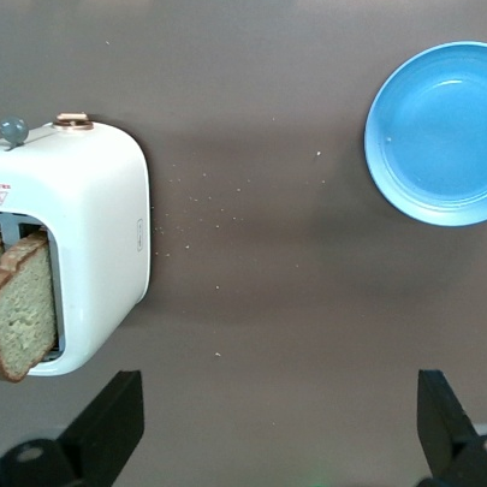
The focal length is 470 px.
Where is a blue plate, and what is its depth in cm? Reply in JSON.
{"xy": [458, 137], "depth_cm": 51.4}
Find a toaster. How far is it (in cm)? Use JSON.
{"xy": [73, 180], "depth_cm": 39.7}
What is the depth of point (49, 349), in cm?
43.2
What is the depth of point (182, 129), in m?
0.53
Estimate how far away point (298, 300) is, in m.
0.59
